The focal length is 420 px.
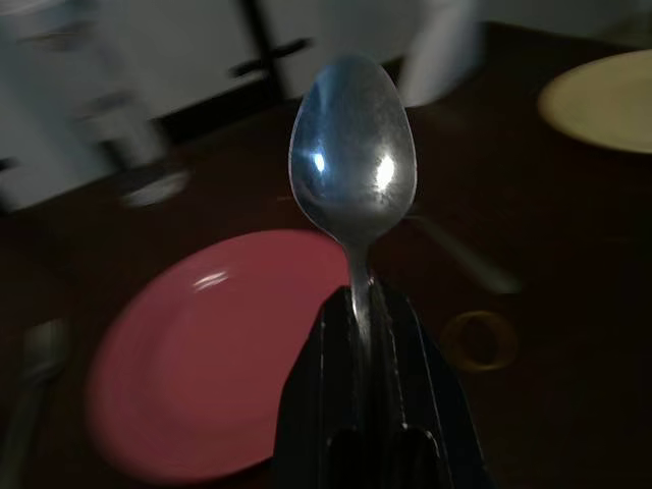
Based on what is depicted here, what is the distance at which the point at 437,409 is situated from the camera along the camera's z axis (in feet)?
0.224

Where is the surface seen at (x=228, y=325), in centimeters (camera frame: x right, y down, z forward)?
(-7.5, 6.1, 30.8)

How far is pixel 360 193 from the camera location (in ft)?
0.379

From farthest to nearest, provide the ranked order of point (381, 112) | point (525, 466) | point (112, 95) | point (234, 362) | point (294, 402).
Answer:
point (112, 95) → point (234, 362) → point (525, 466) → point (381, 112) → point (294, 402)

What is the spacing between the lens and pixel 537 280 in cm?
27.0

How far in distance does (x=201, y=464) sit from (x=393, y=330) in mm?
198

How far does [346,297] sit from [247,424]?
17.5 centimetres

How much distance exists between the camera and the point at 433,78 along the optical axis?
498 millimetres

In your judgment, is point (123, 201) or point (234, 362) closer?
point (234, 362)

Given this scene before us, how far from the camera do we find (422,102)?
1.674 feet

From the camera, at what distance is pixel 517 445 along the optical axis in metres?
0.199

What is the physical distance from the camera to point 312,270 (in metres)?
0.318

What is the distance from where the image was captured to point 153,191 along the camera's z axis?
48.3cm

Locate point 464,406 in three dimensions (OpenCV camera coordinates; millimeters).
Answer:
(22, 27, 70)

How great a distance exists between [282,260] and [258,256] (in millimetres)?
23

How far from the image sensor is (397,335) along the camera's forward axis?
3.25 inches

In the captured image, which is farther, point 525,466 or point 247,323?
point 247,323

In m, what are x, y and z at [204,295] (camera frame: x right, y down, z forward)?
(-0.101, 0.042, 0.335)

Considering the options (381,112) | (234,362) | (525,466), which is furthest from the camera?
(234,362)

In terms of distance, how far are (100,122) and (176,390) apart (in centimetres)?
28.8

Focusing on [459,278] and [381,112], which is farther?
[459,278]

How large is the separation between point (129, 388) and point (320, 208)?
9.22 inches

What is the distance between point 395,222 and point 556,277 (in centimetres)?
19.7
